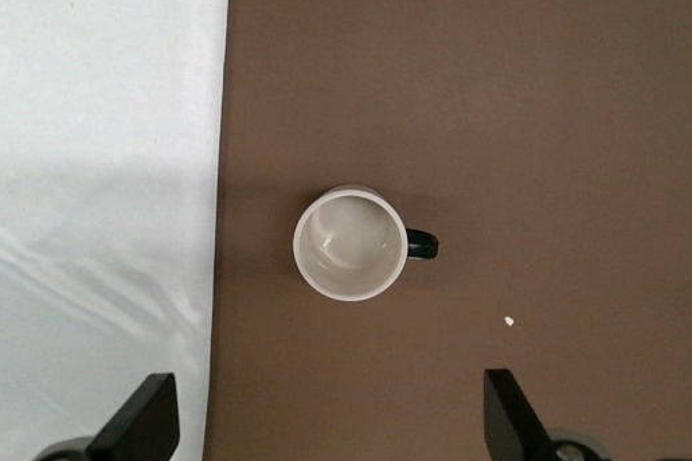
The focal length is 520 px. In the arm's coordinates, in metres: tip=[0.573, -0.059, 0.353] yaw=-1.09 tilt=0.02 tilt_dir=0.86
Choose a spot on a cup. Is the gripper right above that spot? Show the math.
Cup: at (355, 243)
Where the gripper would land: (354, 214)
Gap right in the image ≈ 0.001 m
Gap up in the image ≈ -0.029 m
Image right, in the arm's axes = (cos(yaw), sin(yaw)) = (cos(-1.09), sin(-1.09)) = (0.462, -0.887)
Image up, in the arm's axes = (-sin(yaw), cos(yaw)) = (0.887, 0.462)
Move = gap right * image right + gap up * image up = 0.001 * (0.462, -0.887) + (-0.029) * (0.887, 0.462) = (-0.025, -0.014) m
New position = tip + move = (0.573, -0.059) + (-0.025, -0.014) = (0.548, -0.073) m
Length of the move = sqrt((-0.025)^2 + (-0.014)^2) = 0.029 m
Lined up (within 0.02 m)? 0.029 >= 0.02, so no
